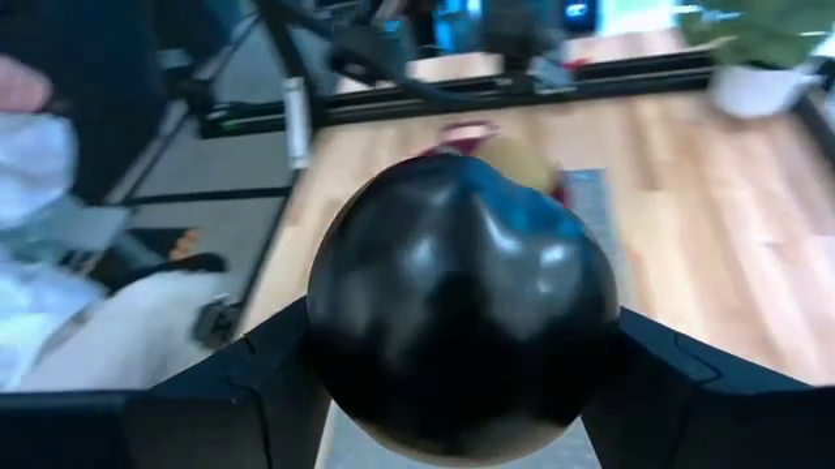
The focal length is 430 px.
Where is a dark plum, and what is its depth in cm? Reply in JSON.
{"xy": [457, 306], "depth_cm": 6.6}
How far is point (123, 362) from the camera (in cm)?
70.4
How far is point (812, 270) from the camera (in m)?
0.438
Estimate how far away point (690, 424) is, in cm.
6.0
